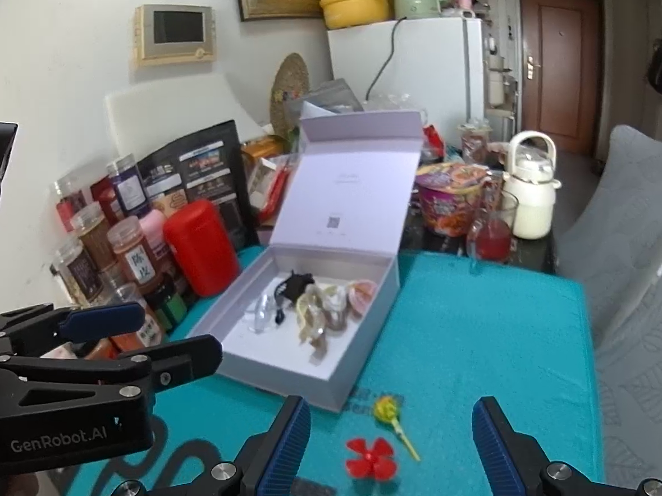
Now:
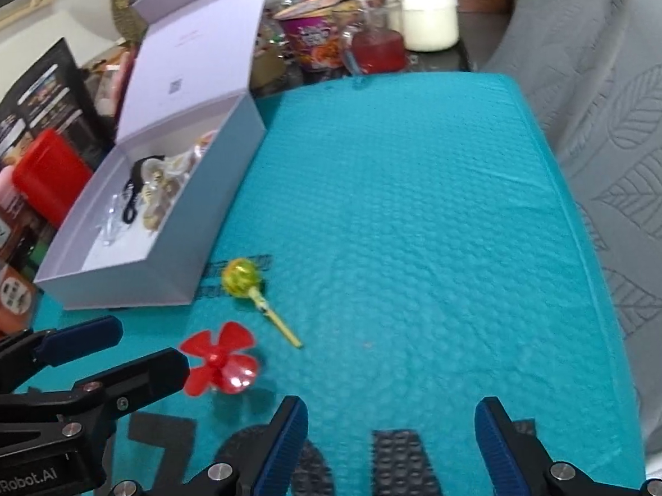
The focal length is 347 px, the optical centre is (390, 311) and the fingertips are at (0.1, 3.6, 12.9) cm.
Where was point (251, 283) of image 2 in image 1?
[394, 415]
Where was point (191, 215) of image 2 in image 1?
[354, 353]
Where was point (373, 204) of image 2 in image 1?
[474, 378]
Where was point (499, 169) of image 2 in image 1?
[557, 368]
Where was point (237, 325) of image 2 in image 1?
[384, 440]
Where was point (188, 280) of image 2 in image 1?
[341, 396]
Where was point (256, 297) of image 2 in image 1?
[396, 424]
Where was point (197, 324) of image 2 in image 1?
[346, 429]
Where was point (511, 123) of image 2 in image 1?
[573, 331]
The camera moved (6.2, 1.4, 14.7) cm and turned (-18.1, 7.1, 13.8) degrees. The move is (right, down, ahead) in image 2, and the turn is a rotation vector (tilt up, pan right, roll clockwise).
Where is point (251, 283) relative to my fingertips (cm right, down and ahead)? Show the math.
In image 1: (394, 415)
Lens distortion: too large to triangulate
Depth by eye ≈ 21.2 cm
Right of the camera ≈ -9.1 cm
Down from the camera ≈ -1.8 cm
From the fingertips = (right, down, depth) - fingertips = (-9.1, -1.8, 21.2) - (0.1, 3.6, 12.9) = (-9.2, -5.4, 8.3) cm
Is that point where the fingertips would close? no
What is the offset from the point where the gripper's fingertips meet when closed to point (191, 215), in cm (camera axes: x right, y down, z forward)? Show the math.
In image 1: (354, 353)
Lens distortion: too large to triangulate
Depth by eye ≈ 22.7 cm
Right of the camera ≈ -15.3 cm
Down from the camera ≈ -7.4 cm
From the fingertips = (right, down, depth) - fingertips = (-15.3, -7.4, 22.7) - (0.1, 3.6, 12.9) = (-15.4, -11.0, 9.8) cm
Is that point where the fingertips would close? no
